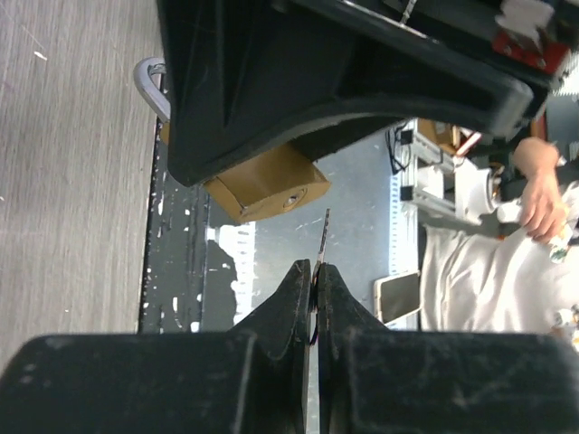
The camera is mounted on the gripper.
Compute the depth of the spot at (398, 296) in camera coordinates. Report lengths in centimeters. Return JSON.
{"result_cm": 69.5}
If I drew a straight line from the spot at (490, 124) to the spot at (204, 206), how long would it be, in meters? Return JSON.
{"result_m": 0.363}
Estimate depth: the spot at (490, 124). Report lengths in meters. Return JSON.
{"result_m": 0.068}
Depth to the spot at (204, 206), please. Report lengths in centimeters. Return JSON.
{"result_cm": 40.9}
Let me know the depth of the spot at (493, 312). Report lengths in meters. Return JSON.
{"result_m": 0.863}
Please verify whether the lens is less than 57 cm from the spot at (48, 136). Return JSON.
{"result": true}
